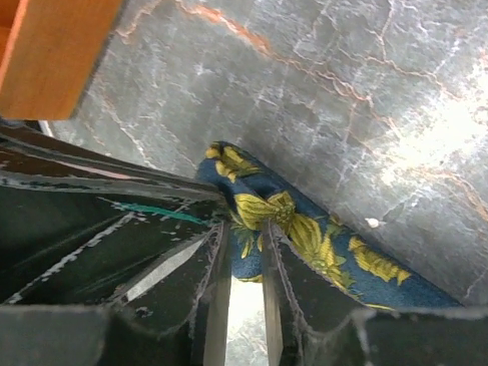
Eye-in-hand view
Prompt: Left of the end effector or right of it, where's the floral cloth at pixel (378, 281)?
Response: Right

